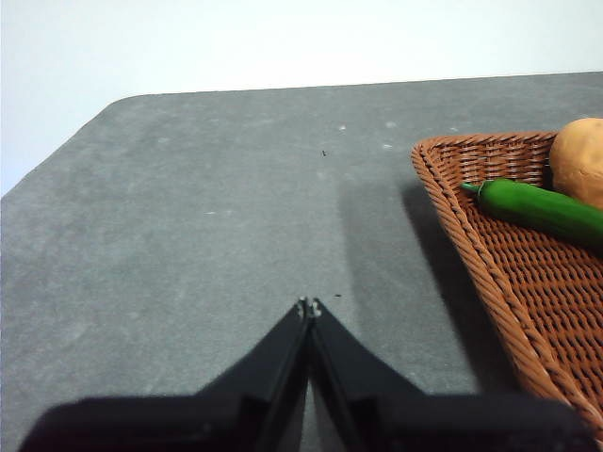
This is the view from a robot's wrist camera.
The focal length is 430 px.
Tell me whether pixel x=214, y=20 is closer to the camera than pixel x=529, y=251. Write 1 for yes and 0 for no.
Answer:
0
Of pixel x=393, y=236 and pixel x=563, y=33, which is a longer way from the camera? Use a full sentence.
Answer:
Of pixel x=393, y=236 and pixel x=563, y=33, the one farther from the camera is pixel x=563, y=33.
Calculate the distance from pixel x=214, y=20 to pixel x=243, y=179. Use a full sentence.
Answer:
In the real scene, pixel x=214, y=20 and pixel x=243, y=179 are separated by 0.361 metres, point to point.
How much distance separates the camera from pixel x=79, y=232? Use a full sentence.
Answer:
The depth of pixel x=79, y=232 is 0.390 metres.
